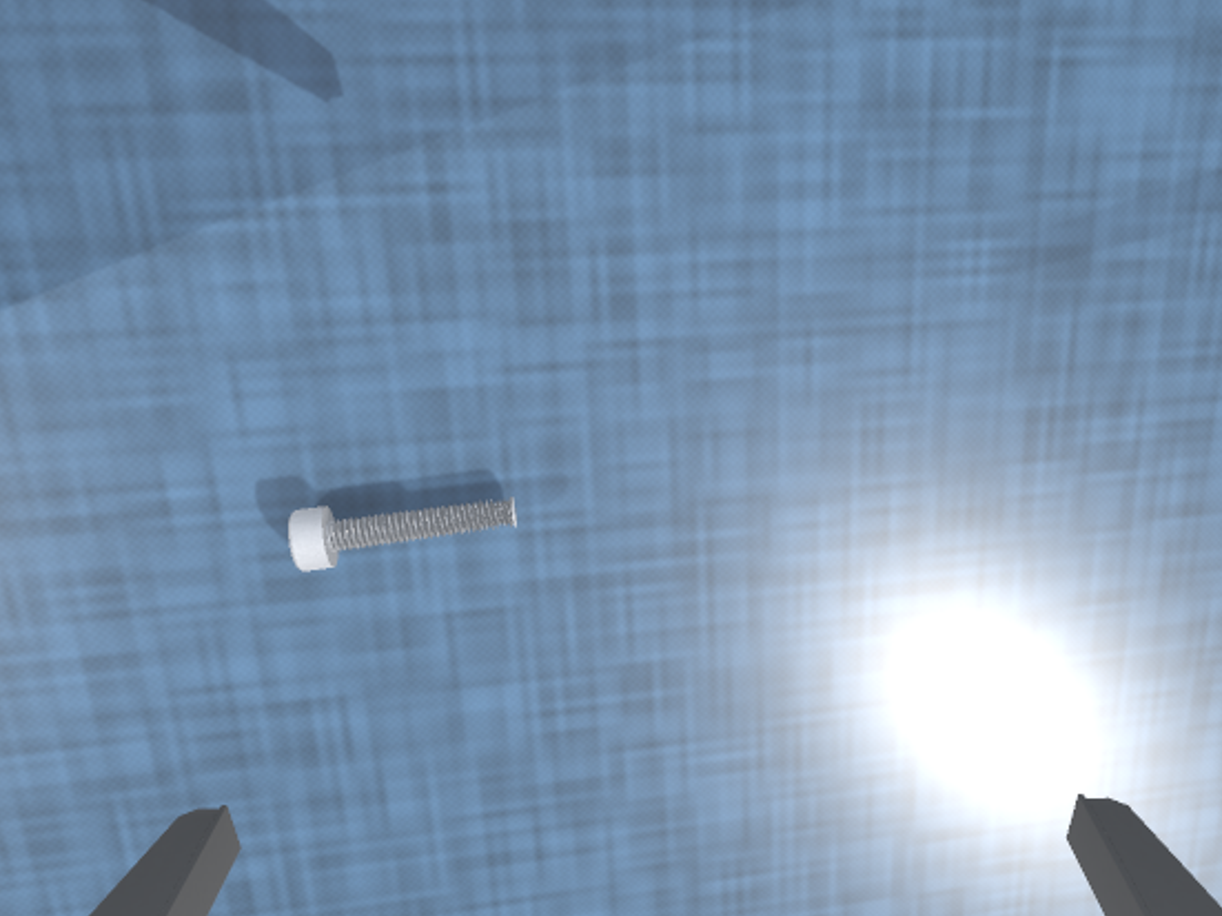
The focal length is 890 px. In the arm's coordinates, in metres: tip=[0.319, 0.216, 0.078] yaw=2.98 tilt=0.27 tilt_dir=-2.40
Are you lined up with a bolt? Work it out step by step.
Bolt: pixel (331, 535)
Spot straight below the gripper: (570, 503)
Gap right in the image ≈ -0.059 m
Gap up in the image ≈ -0.001 m
Image right, in the arm's axes = (cos(yaw), sin(yaw)) = (cos(2.98), sin(2.98)) = (-0.987, 0.161)
Image up, in the arm's axes = (-sin(yaw), cos(yaw)) = (-0.161, -0.987)
Move = gap right × image right + gap up × image up = -0.059 × (-0.987, 0.161) + (-0.001) × (-0.161, -0.987) = (0.058, -0.009) m
Goal = tip + move = (0.319, 0.216) + (0.058, -0.009) = (0.377, 0.207) m
Distance to move = √(0.058² + (-0.009)²) = 0.059 m
Lined up (within 0.02 m)? 0.059 ≥ 0.02, so no
